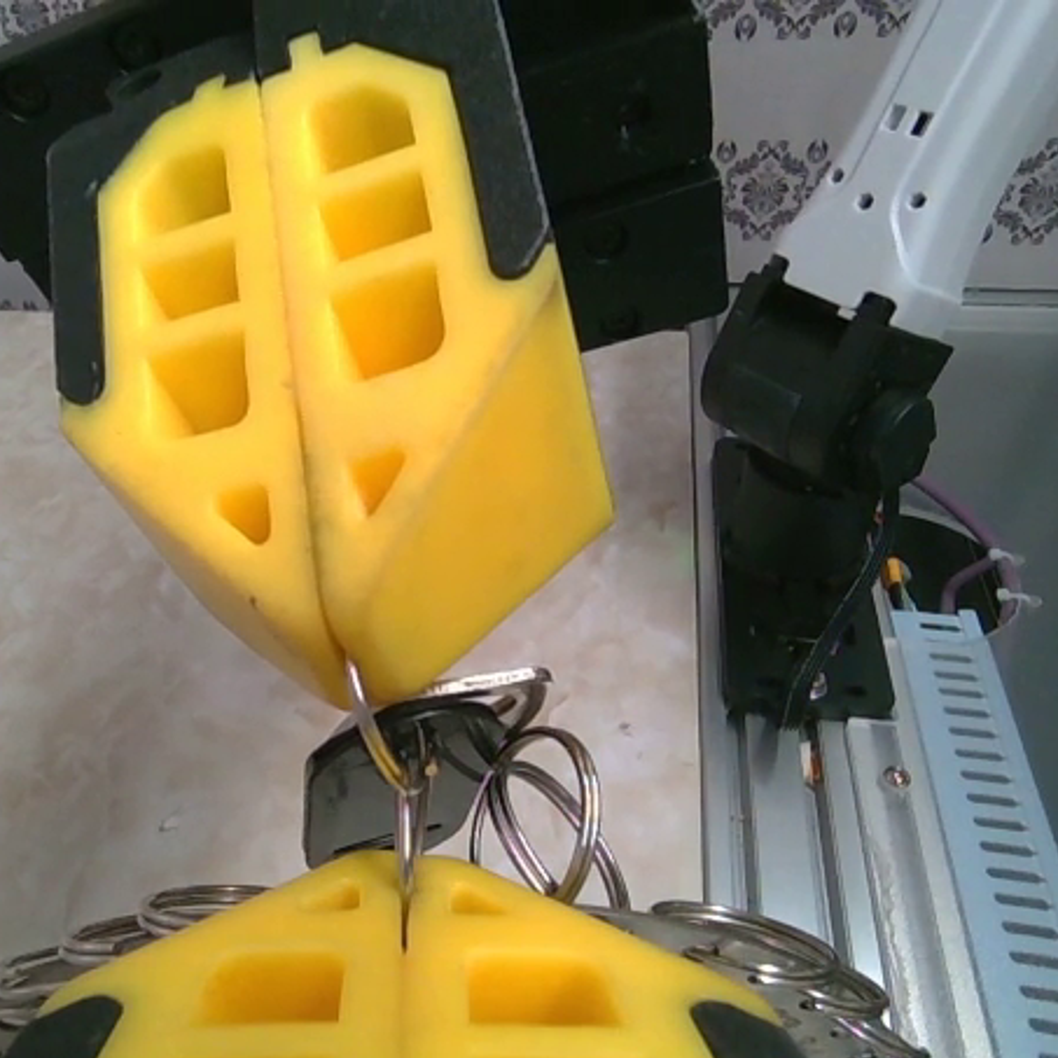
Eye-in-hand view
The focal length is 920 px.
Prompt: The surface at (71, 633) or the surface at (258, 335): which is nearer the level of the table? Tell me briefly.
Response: Of the surface at (71, 633) and the surface at (258, 335), the surface at (71, 633) is lower.

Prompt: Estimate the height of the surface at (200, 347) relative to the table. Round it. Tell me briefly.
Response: Relative to the table, the height of the surface at (200, 347) is 11 inches.

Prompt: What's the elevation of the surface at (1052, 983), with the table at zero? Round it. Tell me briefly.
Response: The surface at (1052, 983) is 0 inches above the table.

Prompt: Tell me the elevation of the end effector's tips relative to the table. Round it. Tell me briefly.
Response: To bring its tips level with the table, the hand must descend 10 inches.

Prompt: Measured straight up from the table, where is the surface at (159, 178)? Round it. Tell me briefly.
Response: Measured up from the table, the surface at (159, 178) is at 12 inches.

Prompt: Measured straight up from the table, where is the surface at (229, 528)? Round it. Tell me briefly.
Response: The surface at (229, 528) is 11 inches above the table.

